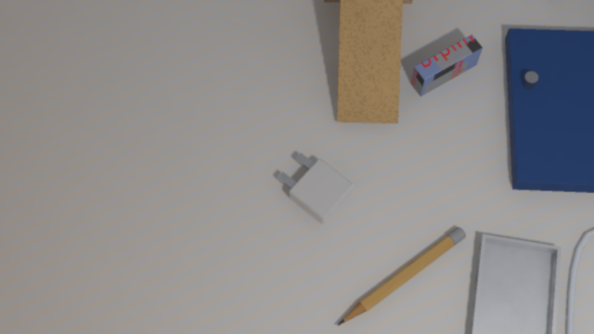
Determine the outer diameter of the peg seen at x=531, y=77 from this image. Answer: about 11 mm
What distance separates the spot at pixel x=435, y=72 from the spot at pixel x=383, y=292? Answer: about 186 mm
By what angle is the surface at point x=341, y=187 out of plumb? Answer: about 89°
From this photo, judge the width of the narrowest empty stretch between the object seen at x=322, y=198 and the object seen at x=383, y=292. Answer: about 66 mm
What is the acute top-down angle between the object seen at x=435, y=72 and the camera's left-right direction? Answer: about 31°
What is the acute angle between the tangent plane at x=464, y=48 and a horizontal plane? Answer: about 0°
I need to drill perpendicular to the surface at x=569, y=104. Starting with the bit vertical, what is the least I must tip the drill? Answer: about 0°
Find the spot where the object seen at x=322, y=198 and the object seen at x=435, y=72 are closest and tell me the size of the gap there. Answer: about 102 mm
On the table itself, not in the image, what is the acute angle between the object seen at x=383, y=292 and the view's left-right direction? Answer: about 37°
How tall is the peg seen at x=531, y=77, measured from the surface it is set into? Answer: about 11 mm
